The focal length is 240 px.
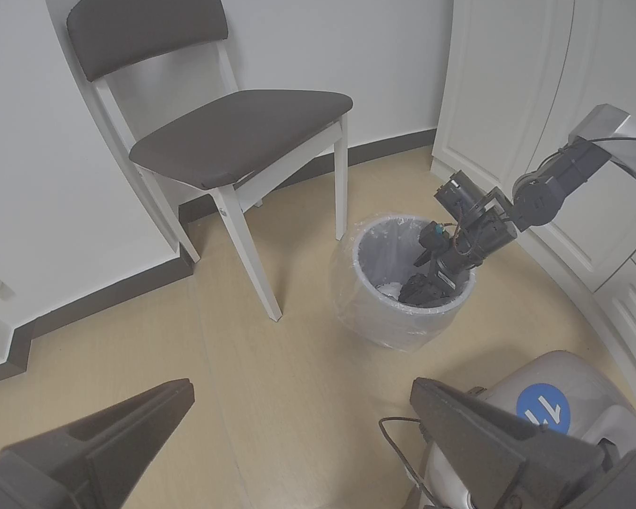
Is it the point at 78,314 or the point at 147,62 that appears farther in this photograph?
the point at 78,314

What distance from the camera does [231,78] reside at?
583 millimetres

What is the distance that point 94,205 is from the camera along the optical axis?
44.6cm

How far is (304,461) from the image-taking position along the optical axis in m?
0.406

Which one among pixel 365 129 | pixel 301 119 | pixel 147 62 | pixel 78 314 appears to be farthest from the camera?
pixel 365 129

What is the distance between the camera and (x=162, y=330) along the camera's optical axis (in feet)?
1.982

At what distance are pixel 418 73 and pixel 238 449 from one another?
1434 mm

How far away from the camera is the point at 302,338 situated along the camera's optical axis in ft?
1.921

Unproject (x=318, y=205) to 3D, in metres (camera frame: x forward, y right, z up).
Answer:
(0.913, 0.003, 0.184)

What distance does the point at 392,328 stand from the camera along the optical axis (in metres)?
0.414

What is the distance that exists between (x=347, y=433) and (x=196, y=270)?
0.642 meters

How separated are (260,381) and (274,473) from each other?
0.685 ft

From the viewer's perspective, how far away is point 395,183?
3.248ft

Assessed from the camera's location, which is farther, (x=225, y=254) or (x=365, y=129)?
(x=365, y=129)

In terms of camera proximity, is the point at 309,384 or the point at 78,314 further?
the point at 78,314

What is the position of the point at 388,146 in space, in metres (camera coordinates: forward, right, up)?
(1.107, 0.344, 0.519)

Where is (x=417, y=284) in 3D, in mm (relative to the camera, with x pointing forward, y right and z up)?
(447, 190, -56)

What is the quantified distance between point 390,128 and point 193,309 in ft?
3.586

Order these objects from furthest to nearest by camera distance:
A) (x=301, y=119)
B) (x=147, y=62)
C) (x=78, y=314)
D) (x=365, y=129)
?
(x=365, y=129) → (x=78, y=314) → (x=147, y=62) → (x=301, y=119)

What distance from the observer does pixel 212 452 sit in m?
0.409

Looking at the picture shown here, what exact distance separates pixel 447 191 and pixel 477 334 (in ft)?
1.461

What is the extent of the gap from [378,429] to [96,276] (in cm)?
86.6

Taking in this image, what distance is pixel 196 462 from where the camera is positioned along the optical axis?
0.391 m
